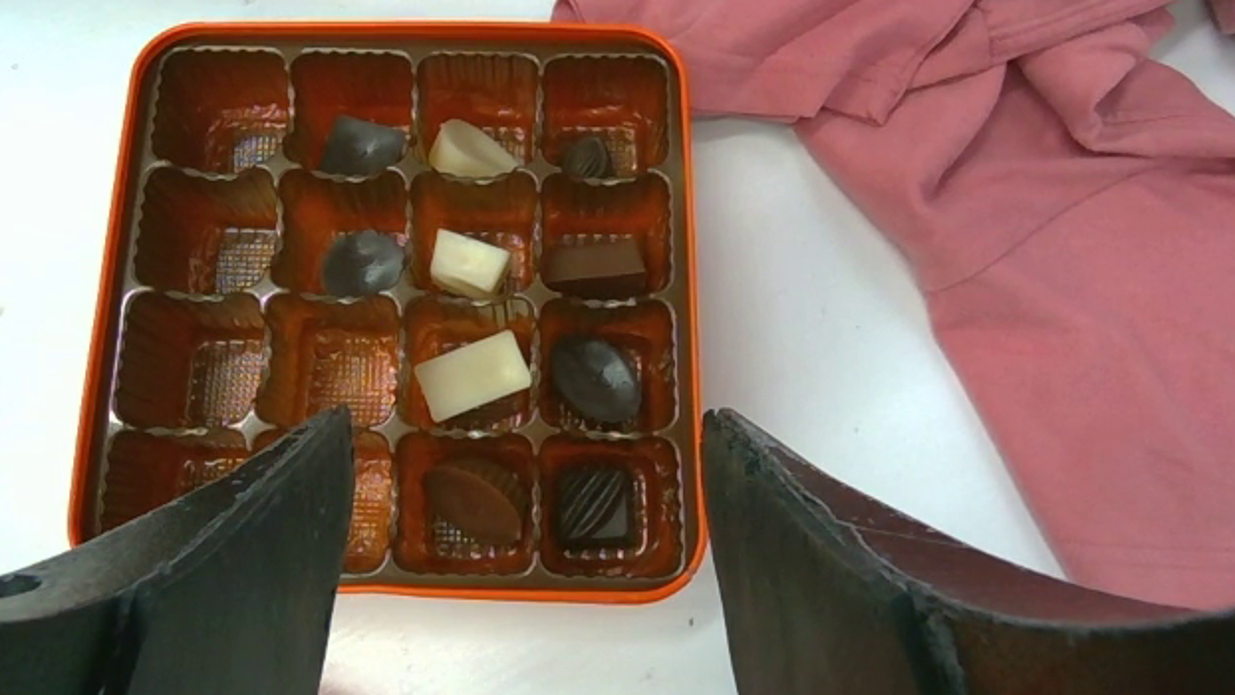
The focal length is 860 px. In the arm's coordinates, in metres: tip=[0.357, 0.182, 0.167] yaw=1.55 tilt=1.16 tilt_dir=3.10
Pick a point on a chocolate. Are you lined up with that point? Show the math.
Chocolate: at (592, 376)
Where the gripper would land if lowered vertically: (514, 490)
Gap right in the image ≈ 0.025 m
Gap up in the image ≈ 0.039 m
Image right, in the arm's axes = (cos(yaw), sin(yaw)) = (cos(1.55), sin(1.55)) = (0.021, 1.000)
Image up, in the arm's axes = (-sin(yaw), cos(yaw)) = (-1.000, 0.021)
Move = gap right × image right + gap up × image up = 0.025 × (0.021, 1.000) + 0.039 × (-1.000, 0.021) = (-0.038, 0.026) m
New position = tip + move = (0.357, 0.182) + (-0.038, 0.026) = (0.319, 0.208) m
Distance to move = √((-0.038)² + 0.026²) = 0.046 m
Lined up (within 0.02 m)? 0.046 ≥ 0.02, so no
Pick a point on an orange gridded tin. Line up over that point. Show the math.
Orange gridded tin: at (231, 350)
Where the gripper would land if lowered vertically: (514, 490)
Gap right in the image ≈ -0.098 m
Gap up in the image ≈ 0.048 m
Image right, in the arm's axes = (cos(yaw), sin(yaw)) = (cos(1.55), sin(1.55)) = (0.021, 1.000)
Image up, in the arm's axes = (-sin(yaw), cos(yaw)) = (-1.000, 0.021)
Move = gap right × image right + gap up × image up = -0.098 × (0.021, 1.000) + 0.048 × (-1.000, 0.021) = (-0.050, -0.097) m
New position = tip + move = (0.357, 0.182) + (-0.050, -0.097) = (0.307, 0.085) m
Distance to move = √((-0.050)² + (-0.097)²) = 0.109 m
Lined up before the move (within 0.02 m)? 0.109 ≥ 0.02, so no
